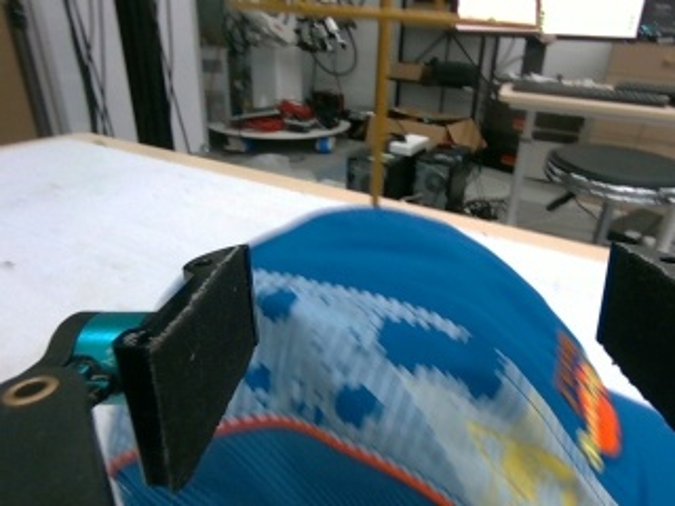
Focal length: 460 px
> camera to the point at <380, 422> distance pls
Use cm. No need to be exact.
11
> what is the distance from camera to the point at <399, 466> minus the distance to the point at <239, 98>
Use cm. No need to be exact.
-307
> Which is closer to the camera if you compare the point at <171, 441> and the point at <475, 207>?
point at <171, 441>
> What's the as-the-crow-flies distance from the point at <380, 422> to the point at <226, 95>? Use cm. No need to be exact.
324
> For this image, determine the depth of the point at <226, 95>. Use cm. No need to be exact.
308
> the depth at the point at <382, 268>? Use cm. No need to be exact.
14
